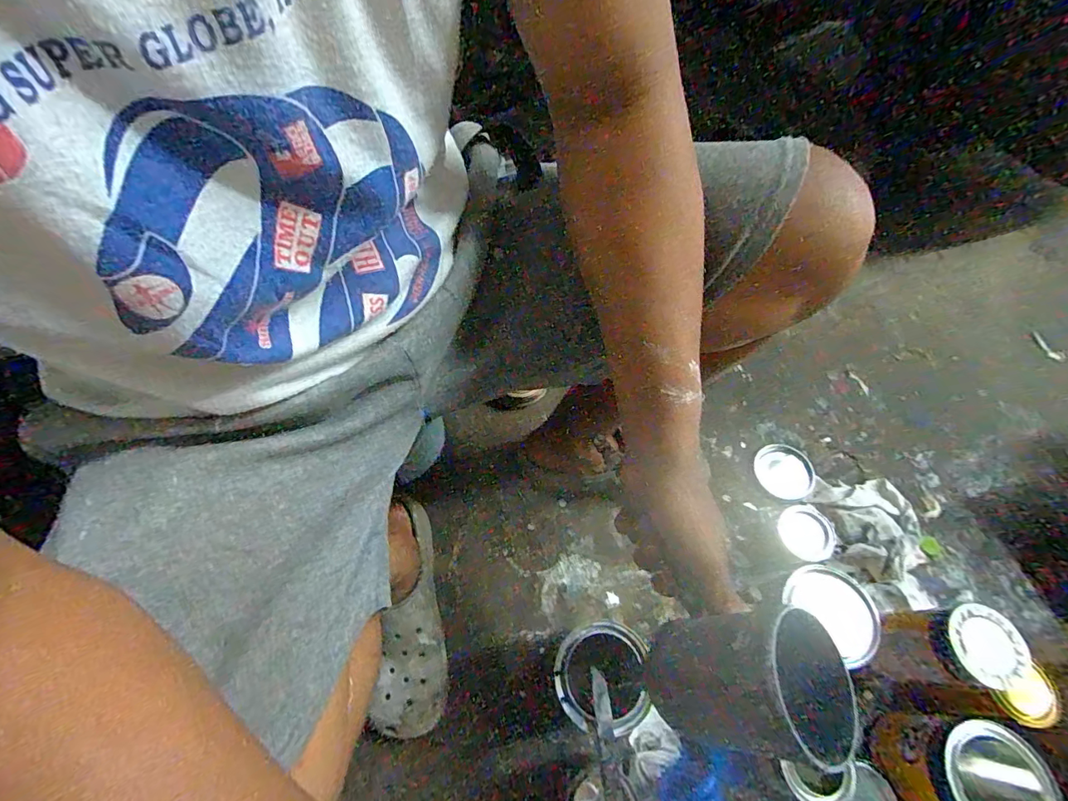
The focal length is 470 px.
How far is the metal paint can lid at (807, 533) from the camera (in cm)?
63.1
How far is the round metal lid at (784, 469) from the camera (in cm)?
73.5
